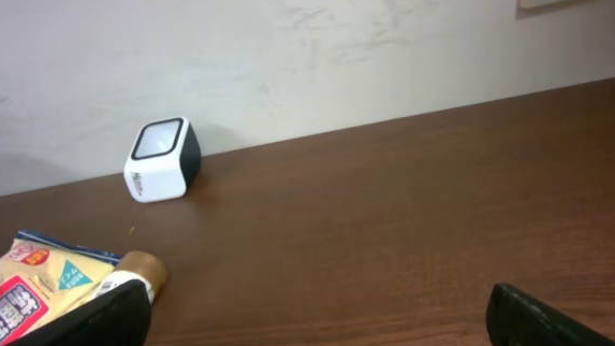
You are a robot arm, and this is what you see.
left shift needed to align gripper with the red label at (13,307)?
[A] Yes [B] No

A

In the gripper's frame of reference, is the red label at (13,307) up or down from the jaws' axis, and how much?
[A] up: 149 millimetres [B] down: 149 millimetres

B

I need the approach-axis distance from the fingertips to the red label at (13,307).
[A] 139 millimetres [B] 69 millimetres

A

